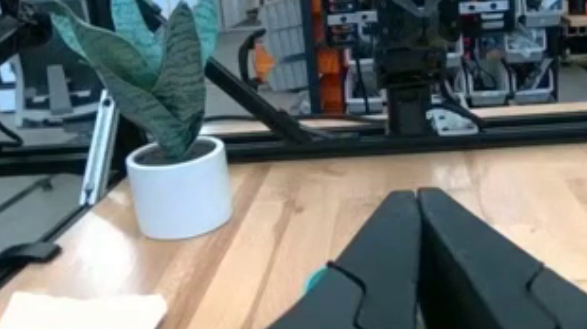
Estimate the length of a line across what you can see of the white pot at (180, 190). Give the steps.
True span ≈ 8.9 cm
Edge pixels: (133, 196), (228, 182)
Span in the image = √((228 − 133)² + (196 − 182)²) = 96 px
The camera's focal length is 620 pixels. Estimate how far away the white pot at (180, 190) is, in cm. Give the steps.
Depth = focal length × true span ÷ span in the image = 620 × 8.9 ÷ 96 = 57.5 cm
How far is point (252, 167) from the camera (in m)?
0.756
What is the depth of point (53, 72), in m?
3.178
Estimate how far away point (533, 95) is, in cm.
232.6
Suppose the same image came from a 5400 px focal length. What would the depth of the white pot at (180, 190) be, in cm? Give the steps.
Depth = focal length × true span ÷ span in the image = 5400 × 8.9 ÷ 96 = 500.6 cm
